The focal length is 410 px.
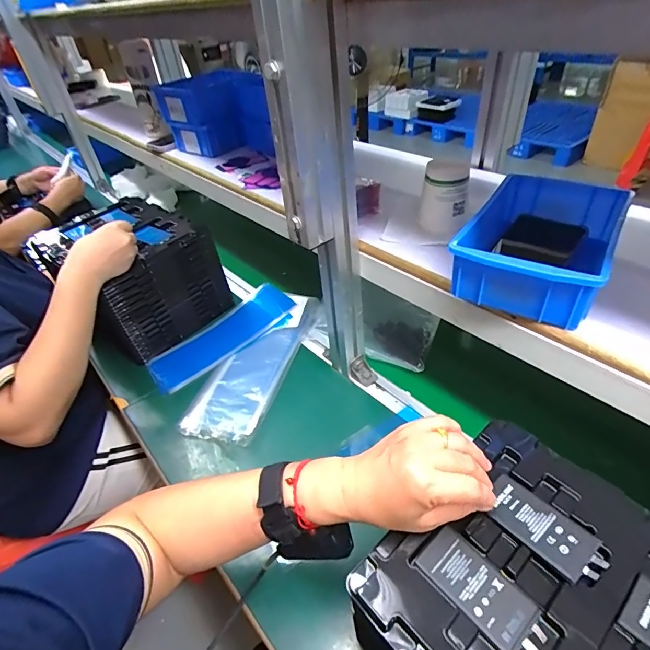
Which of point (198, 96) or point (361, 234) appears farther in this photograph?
point (198, 96)

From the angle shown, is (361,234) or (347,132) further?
(361,234)

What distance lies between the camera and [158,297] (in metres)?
0.690

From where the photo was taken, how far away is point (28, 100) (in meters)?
1.652

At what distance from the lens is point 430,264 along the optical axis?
1.589 ft

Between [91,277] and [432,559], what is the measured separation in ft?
1.837

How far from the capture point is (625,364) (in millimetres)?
346

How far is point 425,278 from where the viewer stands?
478 millimetres

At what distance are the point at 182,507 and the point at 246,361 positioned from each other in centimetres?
34.0

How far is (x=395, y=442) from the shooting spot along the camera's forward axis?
34.1 centimetres

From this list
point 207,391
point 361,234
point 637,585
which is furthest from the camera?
point 207,391

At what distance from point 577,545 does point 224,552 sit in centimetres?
29.4

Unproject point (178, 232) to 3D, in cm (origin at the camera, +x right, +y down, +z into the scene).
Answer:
(-25.1, -15.9, 70.4)

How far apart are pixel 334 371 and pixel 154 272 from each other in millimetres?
332

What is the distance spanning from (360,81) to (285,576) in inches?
74.02

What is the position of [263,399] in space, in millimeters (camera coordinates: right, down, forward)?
(-95, 114, 626)

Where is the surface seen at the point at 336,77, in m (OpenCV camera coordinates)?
(0.012, -0.243, 0.403)

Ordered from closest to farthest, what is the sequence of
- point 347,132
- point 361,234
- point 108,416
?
1. point 347,132
2. point 361,234
3. point 108,416

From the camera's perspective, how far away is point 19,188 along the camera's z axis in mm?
1241

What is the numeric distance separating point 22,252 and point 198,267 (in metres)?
0.609

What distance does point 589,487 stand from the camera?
35.4 centimetres

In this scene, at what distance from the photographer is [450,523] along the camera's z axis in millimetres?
343

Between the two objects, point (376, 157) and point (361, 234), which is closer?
point (361, 234)
